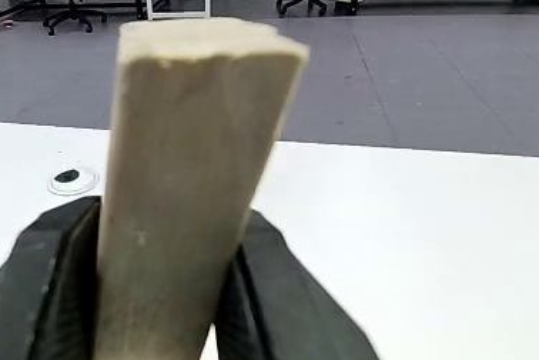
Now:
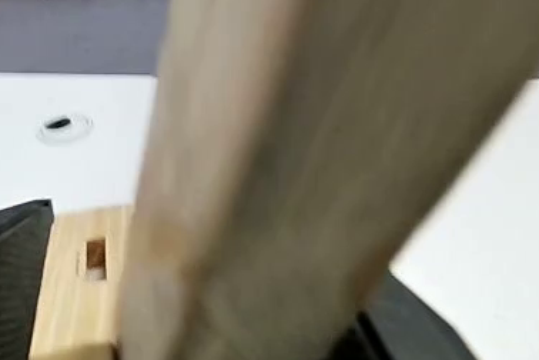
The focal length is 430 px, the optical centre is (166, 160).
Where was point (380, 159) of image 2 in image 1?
moved
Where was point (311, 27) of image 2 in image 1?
moved
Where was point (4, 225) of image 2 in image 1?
on the gripper
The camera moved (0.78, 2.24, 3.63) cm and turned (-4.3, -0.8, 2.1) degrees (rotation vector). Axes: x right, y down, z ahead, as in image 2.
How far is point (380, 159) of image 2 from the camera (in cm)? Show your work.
In image 1: it moved, so can't triangulate
Depth by eye ≈ 4.8 cm
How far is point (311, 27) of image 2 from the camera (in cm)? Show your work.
In image 1: it moved, so can't triangulate
Depth by eye ≈ 4.1 cm
